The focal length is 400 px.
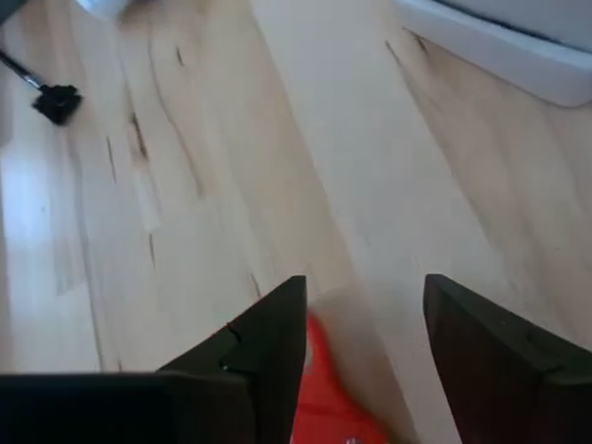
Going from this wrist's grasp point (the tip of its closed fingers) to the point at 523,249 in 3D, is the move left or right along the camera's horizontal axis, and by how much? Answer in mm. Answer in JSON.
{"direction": "right", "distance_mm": 44}

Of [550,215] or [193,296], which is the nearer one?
[550,215]

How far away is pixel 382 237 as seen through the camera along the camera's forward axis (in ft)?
0.42

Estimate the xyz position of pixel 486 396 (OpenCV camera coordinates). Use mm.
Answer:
(35, 32, 70)

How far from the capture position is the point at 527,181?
110 millimetres

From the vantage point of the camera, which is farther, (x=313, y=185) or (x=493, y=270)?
(x=313, y=185)

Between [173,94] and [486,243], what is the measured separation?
15.5cm

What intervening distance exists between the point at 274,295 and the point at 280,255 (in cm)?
5.8

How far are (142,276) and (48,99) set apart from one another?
0.13 metres

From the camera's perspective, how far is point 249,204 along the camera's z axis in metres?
0.16

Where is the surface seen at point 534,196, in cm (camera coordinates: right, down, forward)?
(6.9, -0.7, 10.9)

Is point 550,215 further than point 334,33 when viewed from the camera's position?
No

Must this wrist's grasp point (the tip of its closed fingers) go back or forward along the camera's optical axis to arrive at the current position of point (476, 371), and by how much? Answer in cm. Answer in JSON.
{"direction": "back", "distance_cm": 3.4}

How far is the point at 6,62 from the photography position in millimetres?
281

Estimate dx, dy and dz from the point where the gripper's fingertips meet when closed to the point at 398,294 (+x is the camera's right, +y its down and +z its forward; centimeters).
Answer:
(1.2, 0.3, 1.6)

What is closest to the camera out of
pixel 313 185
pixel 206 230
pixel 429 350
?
pixel 429 350

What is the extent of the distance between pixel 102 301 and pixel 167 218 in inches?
2.01

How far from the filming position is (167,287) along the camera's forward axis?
0.569 ft

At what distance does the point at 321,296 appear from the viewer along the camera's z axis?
13.7 centimetres

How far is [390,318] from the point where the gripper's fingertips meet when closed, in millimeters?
21

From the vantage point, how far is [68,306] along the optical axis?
204 mm

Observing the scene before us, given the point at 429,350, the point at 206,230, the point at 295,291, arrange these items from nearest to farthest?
the point at 295,291, the point at 429,350, the point at 206,230

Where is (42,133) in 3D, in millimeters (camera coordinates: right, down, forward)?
(-146, -51, 246)

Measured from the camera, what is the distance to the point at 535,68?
10.2cm

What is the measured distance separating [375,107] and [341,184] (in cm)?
3.0

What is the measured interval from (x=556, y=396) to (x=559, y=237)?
6.7cm

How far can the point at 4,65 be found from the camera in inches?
11.24
